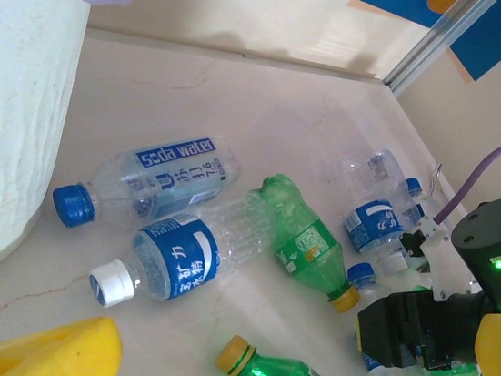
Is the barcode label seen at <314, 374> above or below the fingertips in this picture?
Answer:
below
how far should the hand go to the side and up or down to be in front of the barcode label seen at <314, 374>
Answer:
1.6 cm to the right; 18.3 cm down
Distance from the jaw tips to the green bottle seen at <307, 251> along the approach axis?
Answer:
approximately 23.4 cm
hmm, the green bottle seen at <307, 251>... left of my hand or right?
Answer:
right
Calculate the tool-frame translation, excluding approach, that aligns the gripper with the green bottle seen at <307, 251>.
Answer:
1.3 cm to the right; 13.0 cm down
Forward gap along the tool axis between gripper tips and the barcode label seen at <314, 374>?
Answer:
approximately 13.3 cm
